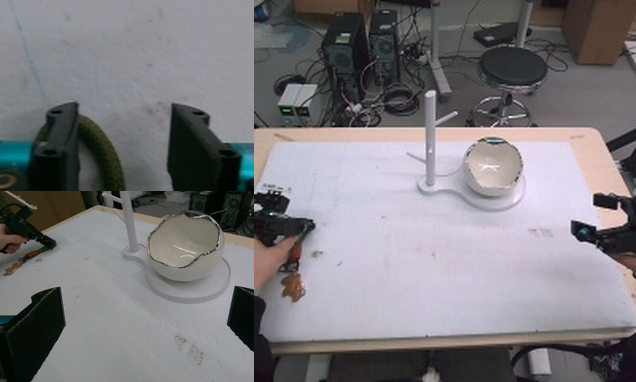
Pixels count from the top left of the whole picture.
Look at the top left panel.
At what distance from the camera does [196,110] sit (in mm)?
96

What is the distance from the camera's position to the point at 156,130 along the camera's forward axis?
0.407 ft

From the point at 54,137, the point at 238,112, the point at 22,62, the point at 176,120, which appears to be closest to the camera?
the point at 54,137

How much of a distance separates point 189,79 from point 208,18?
0.115ft

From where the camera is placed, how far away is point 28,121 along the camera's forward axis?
0.359 feet

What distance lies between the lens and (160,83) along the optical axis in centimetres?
13.3

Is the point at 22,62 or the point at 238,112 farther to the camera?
the point at 238,112

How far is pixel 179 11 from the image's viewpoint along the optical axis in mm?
150

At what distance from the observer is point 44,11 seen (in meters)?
0.128

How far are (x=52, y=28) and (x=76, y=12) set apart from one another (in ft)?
0.043

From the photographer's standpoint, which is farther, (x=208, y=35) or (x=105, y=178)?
(x=208, y=35)

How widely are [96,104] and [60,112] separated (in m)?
0.031

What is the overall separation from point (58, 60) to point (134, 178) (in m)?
0.053

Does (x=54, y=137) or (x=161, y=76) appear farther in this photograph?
(x=161, y=76)

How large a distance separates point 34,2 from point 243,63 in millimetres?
96

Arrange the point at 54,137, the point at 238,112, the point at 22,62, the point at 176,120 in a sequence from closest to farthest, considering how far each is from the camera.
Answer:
the point at 54,137 < the point at 176,120 < the point at 22,62 < the point at 238,112

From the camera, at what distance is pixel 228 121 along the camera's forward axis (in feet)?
0.448

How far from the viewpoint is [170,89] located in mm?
133

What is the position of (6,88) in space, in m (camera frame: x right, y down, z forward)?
(-0.044, -0.003, 0.111)

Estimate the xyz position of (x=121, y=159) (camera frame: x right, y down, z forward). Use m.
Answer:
(-0.002, 0.024, 0.115)

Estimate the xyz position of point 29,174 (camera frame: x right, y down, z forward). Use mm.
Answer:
(-22, 18, 70)

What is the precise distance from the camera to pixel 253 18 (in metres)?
0.163
